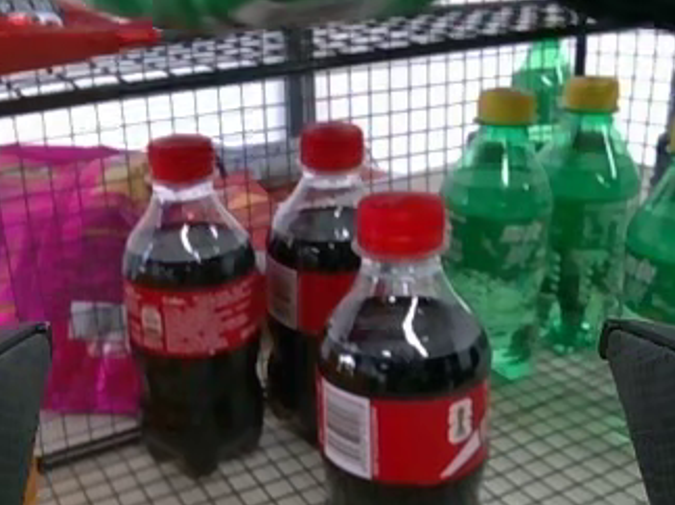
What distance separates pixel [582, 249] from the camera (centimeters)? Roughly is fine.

47 cm

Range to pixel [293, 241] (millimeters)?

386 mm

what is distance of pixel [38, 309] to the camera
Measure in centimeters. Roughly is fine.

45 cm

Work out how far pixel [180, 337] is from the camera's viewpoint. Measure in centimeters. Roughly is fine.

36 cm

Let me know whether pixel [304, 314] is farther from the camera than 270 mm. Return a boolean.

true

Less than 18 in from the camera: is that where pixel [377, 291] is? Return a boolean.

true

